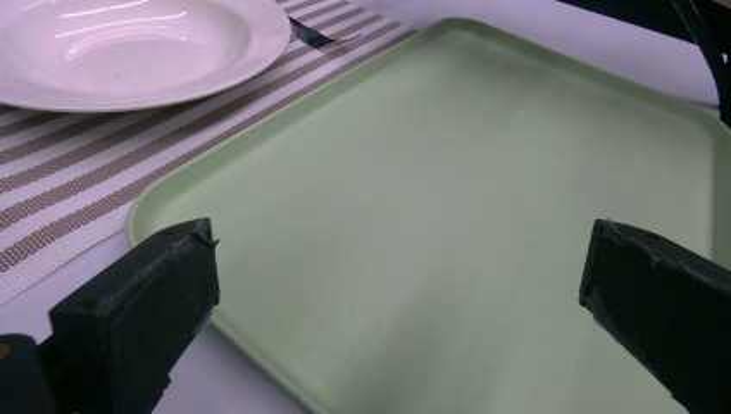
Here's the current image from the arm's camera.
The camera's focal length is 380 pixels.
What is the Euclidean distance between the tray seen at x=466, y=207 and the surface at x=62, y=119 (cm)?
=> 25.4
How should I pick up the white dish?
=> Grip it by the rim and keep it level, since it may be breakable.
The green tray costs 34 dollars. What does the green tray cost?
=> The green tray costs 34 dollars.
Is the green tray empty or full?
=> It's empty.
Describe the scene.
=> A pale green tray with a raised rim lies on a white surface, between two dark gripper fingers. Beside it, a white dish sits on a striped placemat, with part of a metal utensil showing behind the dish.
quick check: the surface at x=407, y=114 or the tray seen at x=466, y=207 closer to cam?
=> tray seen at x=466, y=207
